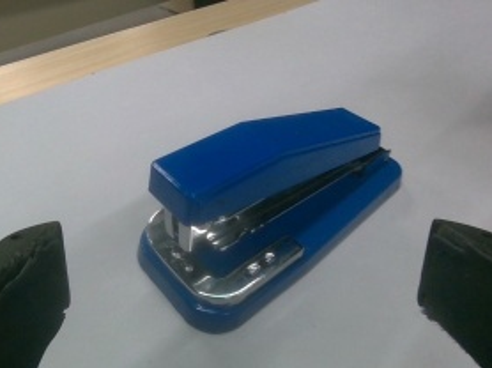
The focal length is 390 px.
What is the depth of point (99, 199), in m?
0.19
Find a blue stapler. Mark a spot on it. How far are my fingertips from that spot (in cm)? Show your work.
Where the fingertips would meet: pixel (236, 238), depth ≈ 11.4 cm
Blue stapler: pixel (268, 190), depth ≈ 13.6 cm
Ahead = object depth − fingertip depth = 13.6 − 11.4 = 2.2 cm
Right of the fingertips ≈ 1.3 cm
Down from the fingertips ≈ -1.5 cm
Straight-line distance = √(ahead² + right² + down²) = √(2.2² + 1.3² + (-1.5)²) = 3.0 cm
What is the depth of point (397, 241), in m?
0.17
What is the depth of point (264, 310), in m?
0.15
